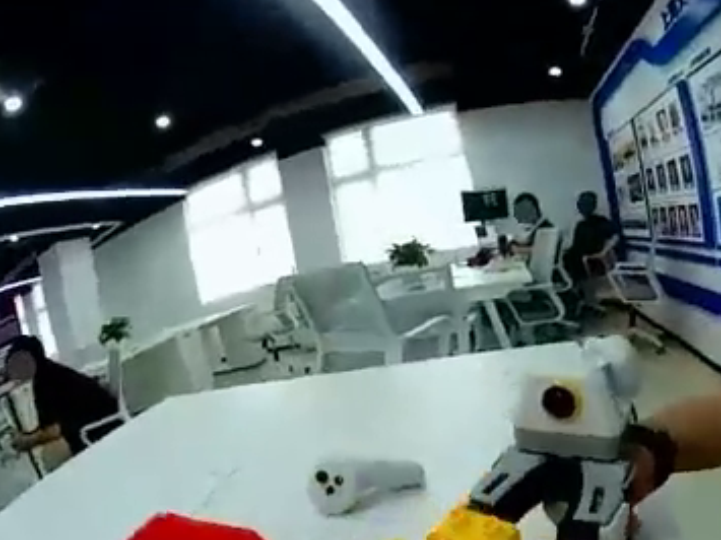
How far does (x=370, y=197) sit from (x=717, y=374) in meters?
3.723

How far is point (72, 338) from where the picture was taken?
471.7cm

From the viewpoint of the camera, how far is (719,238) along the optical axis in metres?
1.754

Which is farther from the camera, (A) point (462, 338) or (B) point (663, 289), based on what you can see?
(B) point (663, 289)

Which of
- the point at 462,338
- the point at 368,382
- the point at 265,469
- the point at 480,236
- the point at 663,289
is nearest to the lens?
the point at 265,469

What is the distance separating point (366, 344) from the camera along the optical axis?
1710 mm

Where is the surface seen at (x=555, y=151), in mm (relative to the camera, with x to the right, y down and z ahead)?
(1971, -1352, 4101)

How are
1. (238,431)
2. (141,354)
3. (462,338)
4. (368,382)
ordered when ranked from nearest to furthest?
(238,431)
(368,382)
(462,338)
(141,354)

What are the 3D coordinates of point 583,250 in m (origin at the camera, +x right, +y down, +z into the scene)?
(2.079, -0.264, 3.678)

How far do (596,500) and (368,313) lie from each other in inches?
58.16

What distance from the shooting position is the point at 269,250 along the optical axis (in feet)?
16.567

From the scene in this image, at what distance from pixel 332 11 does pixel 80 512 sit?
8.379 feet

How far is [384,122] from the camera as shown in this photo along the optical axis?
15.152 feet

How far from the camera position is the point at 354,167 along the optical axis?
186.24 inches

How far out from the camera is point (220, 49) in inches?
109.26

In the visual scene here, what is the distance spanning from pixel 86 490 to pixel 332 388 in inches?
22.66

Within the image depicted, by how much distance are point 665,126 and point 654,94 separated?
26.2cm

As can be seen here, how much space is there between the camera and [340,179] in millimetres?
4784

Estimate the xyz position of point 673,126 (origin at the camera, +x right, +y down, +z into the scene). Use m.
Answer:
(1.867, -1.046, 2.082)

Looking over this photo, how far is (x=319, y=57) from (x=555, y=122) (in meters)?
2.491

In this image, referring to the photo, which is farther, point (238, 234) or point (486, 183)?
point (238, 234)

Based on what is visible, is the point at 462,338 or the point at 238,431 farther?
the point at 462,338

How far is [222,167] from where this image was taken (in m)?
5.040
